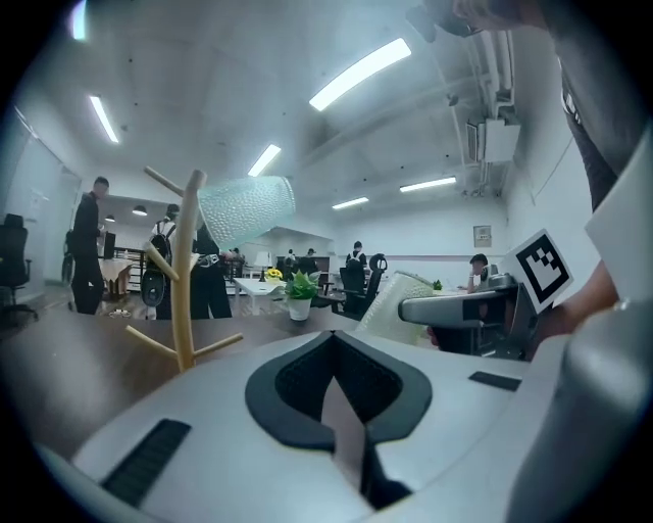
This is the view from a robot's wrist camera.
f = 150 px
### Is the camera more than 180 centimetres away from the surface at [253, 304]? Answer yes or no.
No.

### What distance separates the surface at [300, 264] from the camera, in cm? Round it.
The camera is 264 centimetres from the surface at [300, 264].

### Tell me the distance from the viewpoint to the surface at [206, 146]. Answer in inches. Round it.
The depth is 102 inches.

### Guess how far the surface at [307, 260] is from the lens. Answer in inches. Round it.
Its depth is about 107 inches.

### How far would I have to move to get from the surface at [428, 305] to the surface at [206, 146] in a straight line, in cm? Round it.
About 467 centimetres.

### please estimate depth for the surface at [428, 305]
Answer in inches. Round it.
Roughly 5 inches from the viewpoint.

